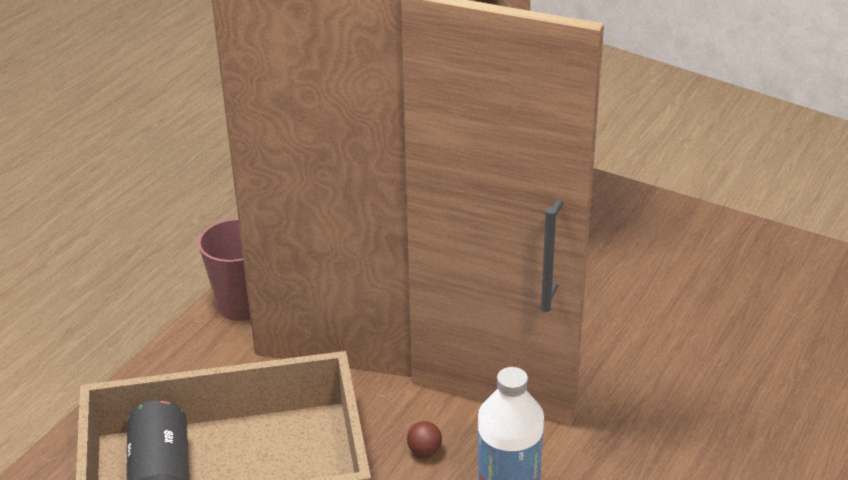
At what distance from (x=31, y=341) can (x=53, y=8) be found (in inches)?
67.57

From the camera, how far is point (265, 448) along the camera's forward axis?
1.496m

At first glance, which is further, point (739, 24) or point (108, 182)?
point (739, 24)

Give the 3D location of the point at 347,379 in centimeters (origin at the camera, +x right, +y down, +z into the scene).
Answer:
(-8.6, 15.6, 148.0)

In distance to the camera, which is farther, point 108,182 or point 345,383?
point 108,182

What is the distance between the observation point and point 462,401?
155.7 centimetres

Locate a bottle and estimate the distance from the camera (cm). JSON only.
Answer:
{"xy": [510, 431], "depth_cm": 133.6}

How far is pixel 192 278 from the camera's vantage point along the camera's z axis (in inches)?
126.62

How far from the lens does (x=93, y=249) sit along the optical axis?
331.7cm

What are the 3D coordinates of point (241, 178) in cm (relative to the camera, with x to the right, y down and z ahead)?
(-20.3, -6.8, 146.8)

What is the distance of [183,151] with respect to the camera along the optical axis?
3.675m

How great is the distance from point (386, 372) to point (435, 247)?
223mm

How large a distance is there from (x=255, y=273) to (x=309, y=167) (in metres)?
0.177

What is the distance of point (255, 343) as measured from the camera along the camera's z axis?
5.300 ft

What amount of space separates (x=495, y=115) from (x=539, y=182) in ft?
0.276

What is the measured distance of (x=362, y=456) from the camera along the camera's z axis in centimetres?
138.5

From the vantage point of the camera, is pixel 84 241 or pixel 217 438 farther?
pixel 84 241

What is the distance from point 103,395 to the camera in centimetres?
148.1
